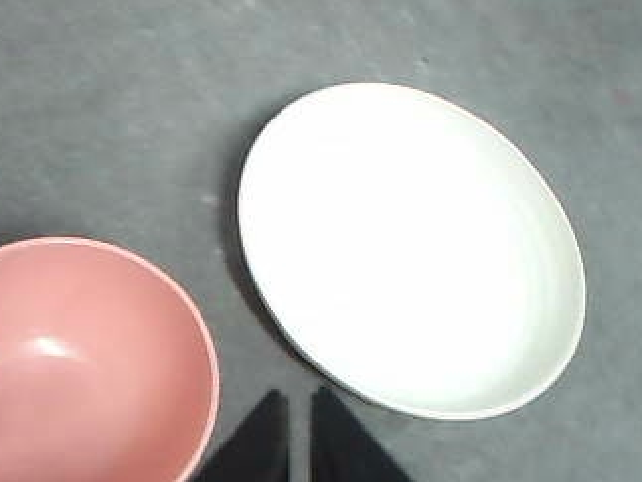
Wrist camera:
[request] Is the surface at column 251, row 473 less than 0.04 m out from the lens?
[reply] Nope
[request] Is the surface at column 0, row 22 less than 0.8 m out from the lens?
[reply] Yep
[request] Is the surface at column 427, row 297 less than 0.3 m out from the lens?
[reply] Nope
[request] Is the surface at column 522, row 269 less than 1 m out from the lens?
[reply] Yep
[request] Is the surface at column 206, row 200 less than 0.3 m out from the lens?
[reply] Nope
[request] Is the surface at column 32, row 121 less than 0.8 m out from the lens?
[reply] Yep
